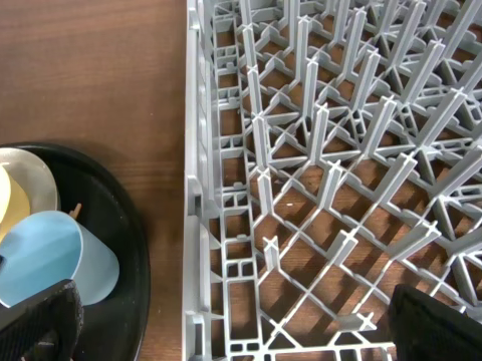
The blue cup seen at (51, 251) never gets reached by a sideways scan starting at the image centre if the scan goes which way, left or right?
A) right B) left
A)
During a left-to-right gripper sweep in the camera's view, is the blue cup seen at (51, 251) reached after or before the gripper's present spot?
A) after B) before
B)
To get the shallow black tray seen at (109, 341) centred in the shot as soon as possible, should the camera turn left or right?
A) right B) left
B)
